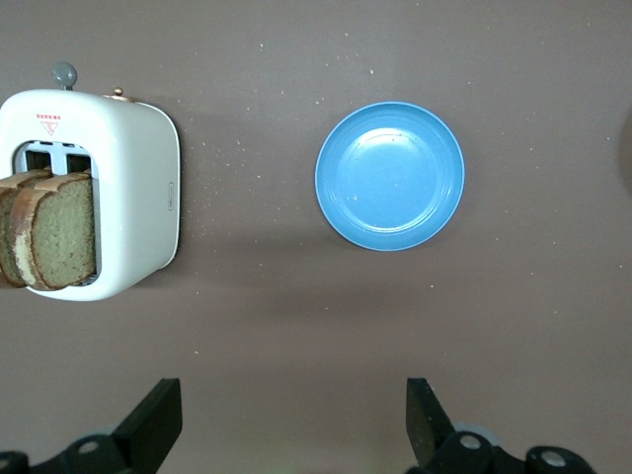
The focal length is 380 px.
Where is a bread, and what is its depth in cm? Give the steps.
Position in the image: (53, 212)
Endpoints: (49, 179), (57, 289)
Apparent size = √((57 - 49)² + (289 - 179)²) = 110 px
Actual size ≈ 10.5 cm
Distance from the camera = focal length × actual size / apparent size = 380 × 10.5 / 110 = 36.3 cm
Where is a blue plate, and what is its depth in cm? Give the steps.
Position in the image: (389, 165)
Endpoints: (315, 176), (463, 176)
Apparent size = 463 - 315 = 148 px
Actual size ≈ 19.8 cm
Distance from the camera = focal length × actual size / apparent size = 380 × 19.8 / 148 = 50.8 cm
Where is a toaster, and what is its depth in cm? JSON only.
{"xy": [69, 130], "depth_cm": 37.4}
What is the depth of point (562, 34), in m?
0.486
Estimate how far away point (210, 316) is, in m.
0.592
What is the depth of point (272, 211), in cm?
55.1
